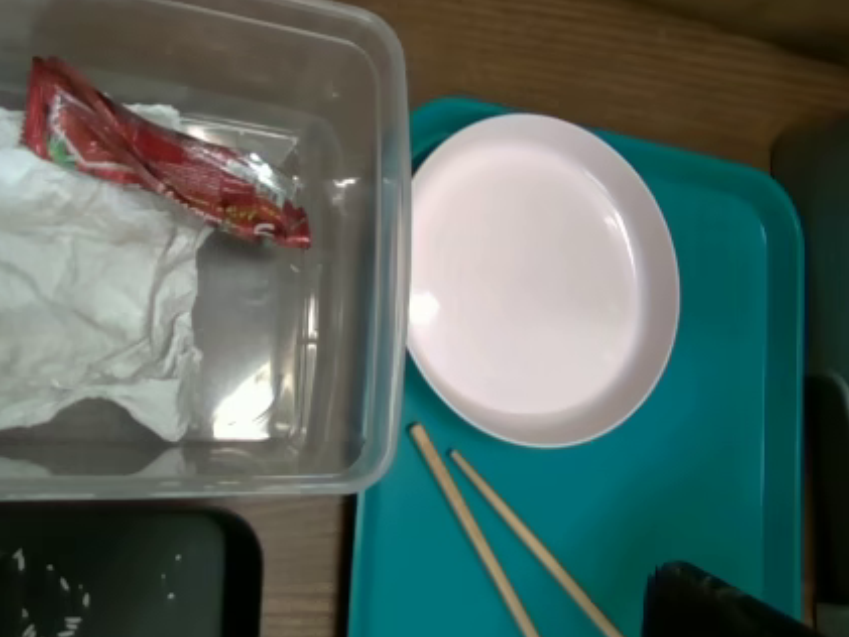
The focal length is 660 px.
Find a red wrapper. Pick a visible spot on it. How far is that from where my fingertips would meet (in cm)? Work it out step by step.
Where the fingertips would meet: pixel (328, 587), depth ≈ 9.5 cm
Red wrapper: pixel (83, 132), depth ≈ 28.2 cm
Ahead = object depth - fingertip depth = 28.2 - 9.5 = 18.7 cm
Right of the fingertips ≈ -10.8 cm
Down from the fingertips ≈ -13.0 cm
Distance = sqrt(ahead^2 + right^2 + down^2) = sqrt(18.7^2 + (-10.8)^2 + (-13.0)^2) = 25.2 cm
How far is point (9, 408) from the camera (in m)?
0.28
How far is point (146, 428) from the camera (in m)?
0.31
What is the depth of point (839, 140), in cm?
44.6
